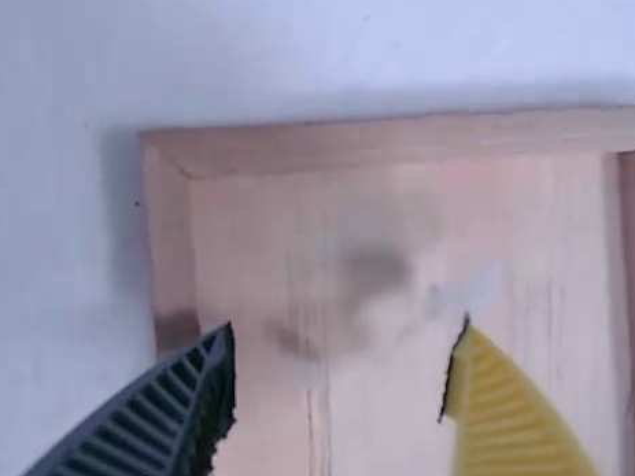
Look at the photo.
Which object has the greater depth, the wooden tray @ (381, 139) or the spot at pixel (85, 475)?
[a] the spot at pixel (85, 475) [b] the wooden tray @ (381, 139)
b
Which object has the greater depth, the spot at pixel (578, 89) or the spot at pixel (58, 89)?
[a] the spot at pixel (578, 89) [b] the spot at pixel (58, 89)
a
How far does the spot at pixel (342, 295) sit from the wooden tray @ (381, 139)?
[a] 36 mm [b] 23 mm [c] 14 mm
a
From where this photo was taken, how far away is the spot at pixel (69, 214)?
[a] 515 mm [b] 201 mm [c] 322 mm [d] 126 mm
d
